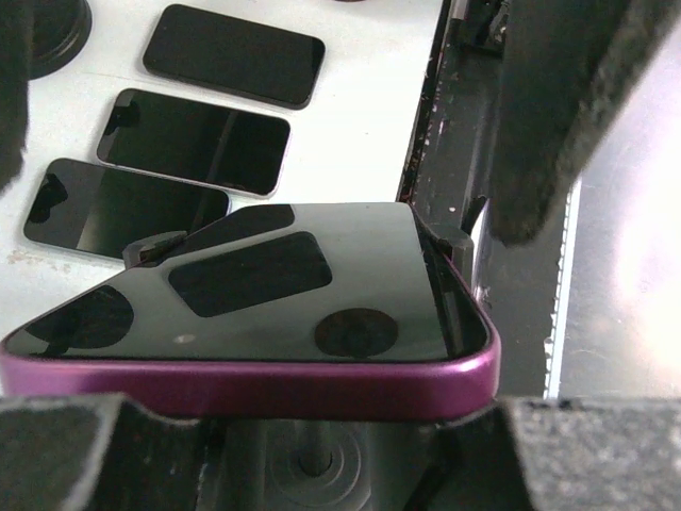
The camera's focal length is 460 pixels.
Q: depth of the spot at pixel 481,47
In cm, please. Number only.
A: 40.1
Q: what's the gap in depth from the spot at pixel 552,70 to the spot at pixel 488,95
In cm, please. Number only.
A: 32.4
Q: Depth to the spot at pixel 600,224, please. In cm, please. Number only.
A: 35.9
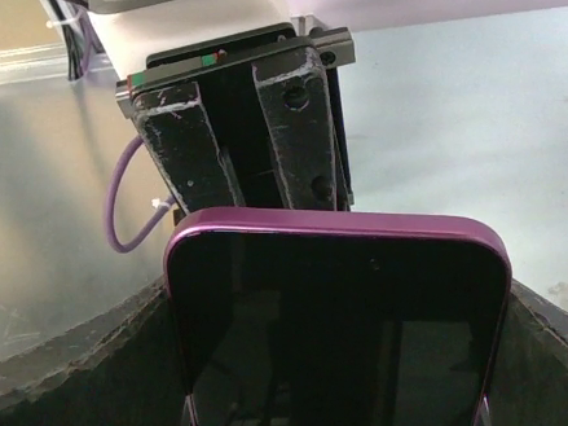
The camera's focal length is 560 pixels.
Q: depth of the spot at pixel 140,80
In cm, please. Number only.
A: 18.0
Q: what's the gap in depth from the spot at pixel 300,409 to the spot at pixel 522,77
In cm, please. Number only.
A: 44.2
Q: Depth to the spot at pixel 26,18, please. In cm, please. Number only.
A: 77.8
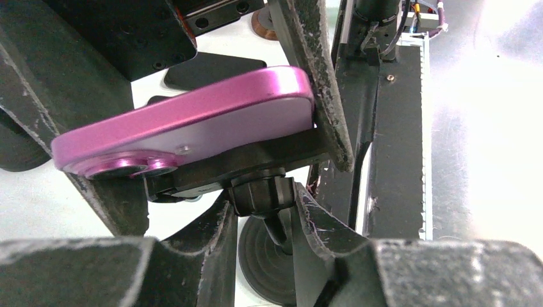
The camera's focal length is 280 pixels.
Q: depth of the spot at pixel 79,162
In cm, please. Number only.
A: 6.8
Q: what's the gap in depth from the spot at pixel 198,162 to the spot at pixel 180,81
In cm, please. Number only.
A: 30.5
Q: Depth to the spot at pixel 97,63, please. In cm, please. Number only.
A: 11.2
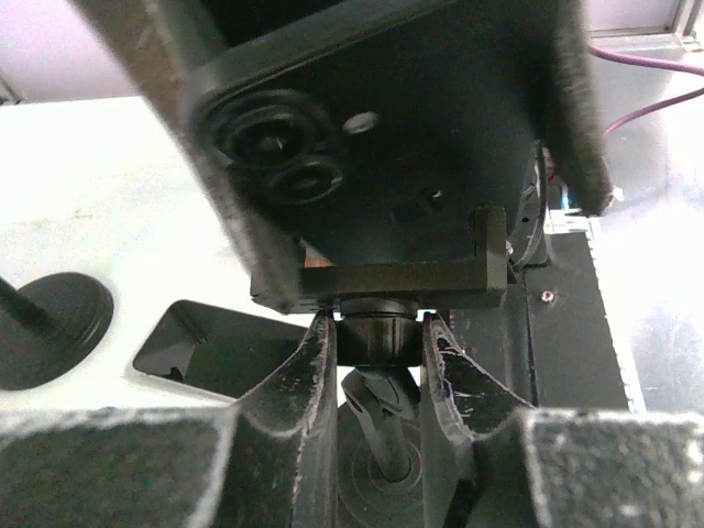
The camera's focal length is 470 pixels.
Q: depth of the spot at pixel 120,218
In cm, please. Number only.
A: 52.7
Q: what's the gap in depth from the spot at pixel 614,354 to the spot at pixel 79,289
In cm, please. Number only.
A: 13.4
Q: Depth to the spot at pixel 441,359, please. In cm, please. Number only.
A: 10.2
